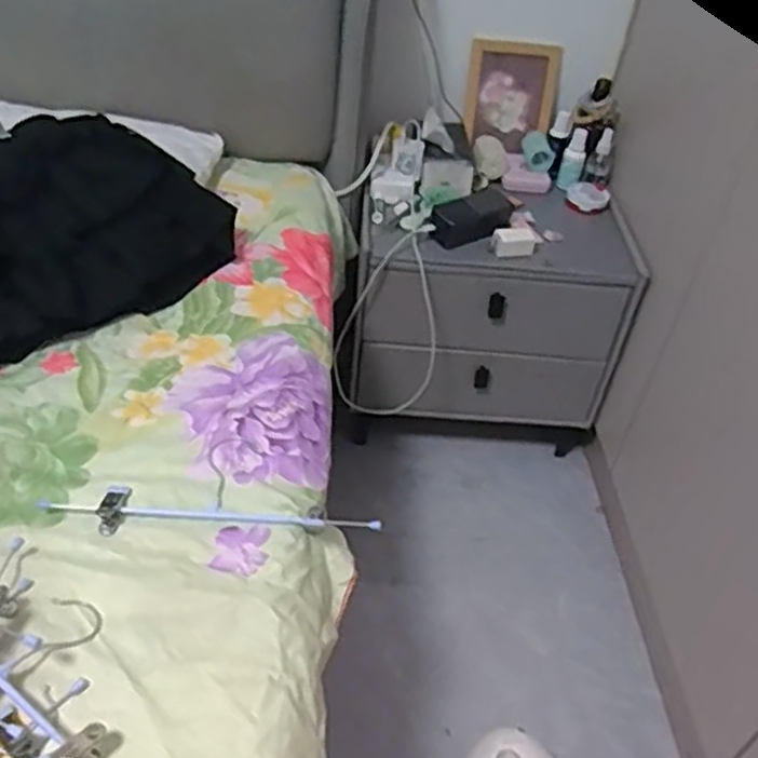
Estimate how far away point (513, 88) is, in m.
1.305
